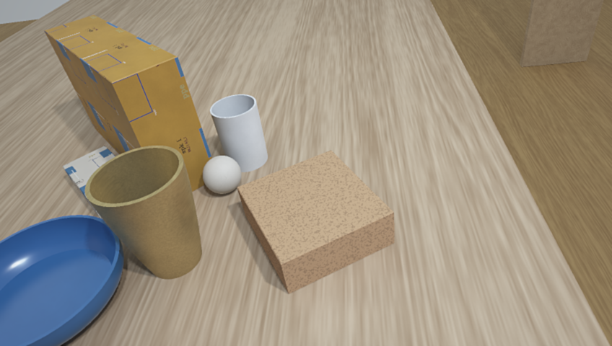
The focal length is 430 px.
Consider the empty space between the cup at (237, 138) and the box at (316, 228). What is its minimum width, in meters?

0.07 metres

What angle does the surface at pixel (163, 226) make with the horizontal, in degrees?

83 deg

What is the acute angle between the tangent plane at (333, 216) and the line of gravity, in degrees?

90 deg

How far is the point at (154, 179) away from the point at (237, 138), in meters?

0.11 metres

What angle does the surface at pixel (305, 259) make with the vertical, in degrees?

0 deg

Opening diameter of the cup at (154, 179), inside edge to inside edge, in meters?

0.07 metres

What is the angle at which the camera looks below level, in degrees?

38 deg

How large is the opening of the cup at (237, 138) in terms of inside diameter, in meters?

0.05 metres

